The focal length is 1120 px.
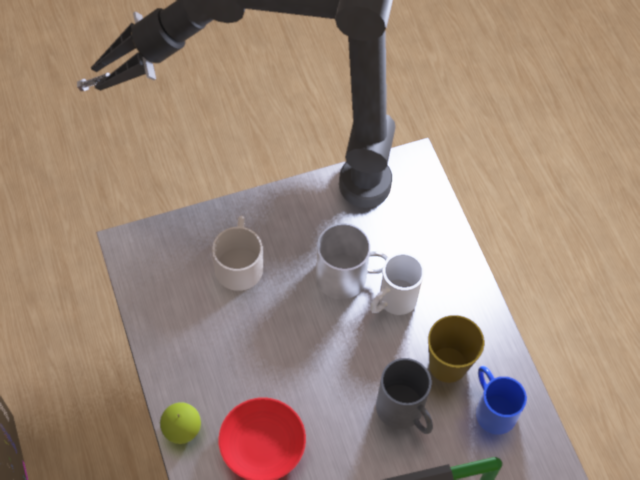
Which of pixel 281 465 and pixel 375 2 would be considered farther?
pixel 281 465

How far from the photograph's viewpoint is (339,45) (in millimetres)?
3101

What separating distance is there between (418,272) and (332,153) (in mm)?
1088

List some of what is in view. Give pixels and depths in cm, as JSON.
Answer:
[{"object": "mug", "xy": [402, 276], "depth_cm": 194.0}]

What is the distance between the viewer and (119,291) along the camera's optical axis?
1931 millimetres

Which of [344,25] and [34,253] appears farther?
[34,253]

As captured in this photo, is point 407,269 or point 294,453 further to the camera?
point 407,269

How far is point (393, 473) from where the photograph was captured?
70.52 inches

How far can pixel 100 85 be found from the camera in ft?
6.223

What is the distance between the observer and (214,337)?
189.5 cm

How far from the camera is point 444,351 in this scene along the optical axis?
189.0 cm

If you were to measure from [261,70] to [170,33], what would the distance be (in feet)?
4.097

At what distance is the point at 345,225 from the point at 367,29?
15.52 inches

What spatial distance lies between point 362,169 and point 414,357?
0.331m

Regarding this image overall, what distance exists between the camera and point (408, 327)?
1.913 metres

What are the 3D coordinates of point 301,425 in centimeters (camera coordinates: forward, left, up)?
(179.3, 2.9, -29.6)

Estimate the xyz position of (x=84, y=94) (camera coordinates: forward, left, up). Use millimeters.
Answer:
(2999, 628, 388)

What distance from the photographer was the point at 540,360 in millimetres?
2670
